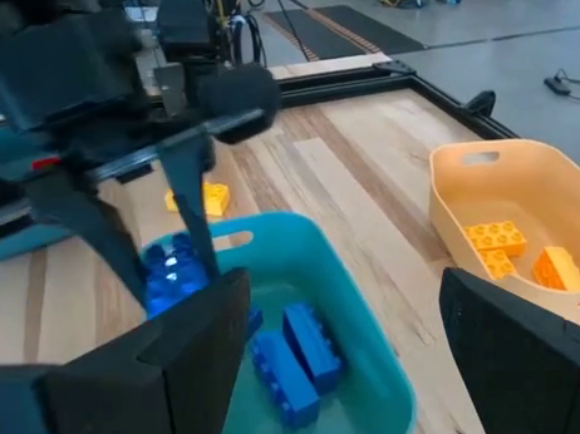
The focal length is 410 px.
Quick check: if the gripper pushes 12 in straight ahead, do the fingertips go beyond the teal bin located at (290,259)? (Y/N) Y
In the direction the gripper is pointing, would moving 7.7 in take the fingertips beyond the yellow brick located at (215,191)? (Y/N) N
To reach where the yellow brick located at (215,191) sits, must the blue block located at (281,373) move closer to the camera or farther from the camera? farther
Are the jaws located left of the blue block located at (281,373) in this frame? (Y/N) N
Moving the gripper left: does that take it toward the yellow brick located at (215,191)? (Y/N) Y
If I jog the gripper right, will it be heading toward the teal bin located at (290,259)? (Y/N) N
